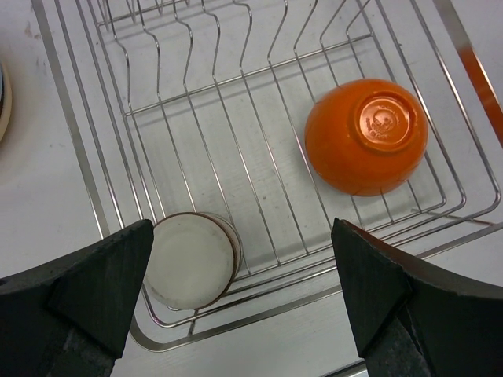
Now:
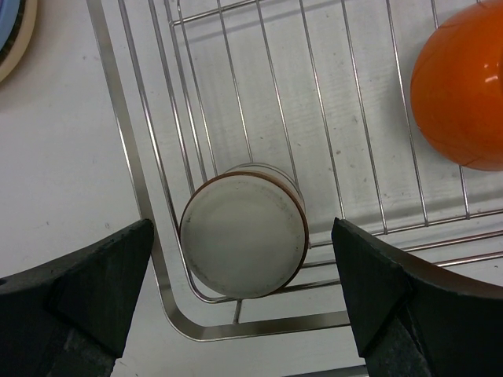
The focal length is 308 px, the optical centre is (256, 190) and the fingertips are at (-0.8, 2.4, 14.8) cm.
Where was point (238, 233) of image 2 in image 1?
[183, 257]
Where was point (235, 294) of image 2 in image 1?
[185, 307]
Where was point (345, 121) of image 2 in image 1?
[266, 174]
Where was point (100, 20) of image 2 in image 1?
[73, 119]
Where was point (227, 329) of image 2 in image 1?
[184, 340]
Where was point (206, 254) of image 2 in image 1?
[160, 277]
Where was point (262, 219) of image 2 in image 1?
[200, 244]
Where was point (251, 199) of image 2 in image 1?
[190, 230]
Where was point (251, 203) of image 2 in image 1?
[191, 233]
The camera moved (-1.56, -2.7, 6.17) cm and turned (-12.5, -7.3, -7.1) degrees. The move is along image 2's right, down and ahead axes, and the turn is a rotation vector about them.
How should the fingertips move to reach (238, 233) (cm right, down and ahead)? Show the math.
Same point in image 1: (183, 257)
Lens distortion: small
With the camera's turn undone = (183, 257) rotated by (12.5, 7.3, 7.1) degrees = (221, 181)
Shift in y = 181 - 233 = -52 px
Pixels from centre = 181 - 190 = -9 px
Depth = (focal length * move down - pixels from centre * move ahead) / shift = (308 * (-2.7) - (-9) * 6.17) / (-52) = (-831.6 - (-55.53)) / (-52) = -776.07 / (-52) = 14.9 cm
Right of the camera = (x - centre x) * depth / focal length = (238 - 256) * 14.9 / 308 = -0.9 cm
Down from the camera = (y - centre y) * depth / focal length = (233 - 190) * 14.9 / 308 = 2.1 cm
Offset = (right, down, depth) - fingertips = (-0.9, 2.1, 14.9) - (-0.8, 2.4, 14.8) = (-0.1, -0.3, 0.1) cm
Would closing now pinch that exact spot? yes
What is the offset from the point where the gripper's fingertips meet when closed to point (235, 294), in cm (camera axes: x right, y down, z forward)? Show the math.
Same point in image 1: (185, 307)
Lens distortion: small
With the camera's turn undone = (185, 307) rotated by (12.5, 7.3, 7.1) degrees = (219, 227)
Shift in y = 227 - 294 = -67 px
Pixels from centre = 227 - 190 = 37 px
Depth = (focal length * move down - pixels from centre * move ahead) / shift = (308 * (-2.7) - 37 * 6.17) / (-67) = (-831.6 - 228.29) / (-67) = -1059.89 / (-67) = 15.8 cm
Right of the camera = (x - centre x) * depth / focal length = (235 - 256) * 15.8 / 308 = -1.1 cm
Down from the camera = (y - centre y) * depth / focal length = (294 - 190) * 15.8 / 308 = 5.3 cm
Offset = (right, down, depth) - fingertips = (-1.1, 5.3, 15.8) - (-0.8, 2.4, 14.8) = (-0.3, 2.9, 1.0) cm
Would closing now pinch that exact spot? no
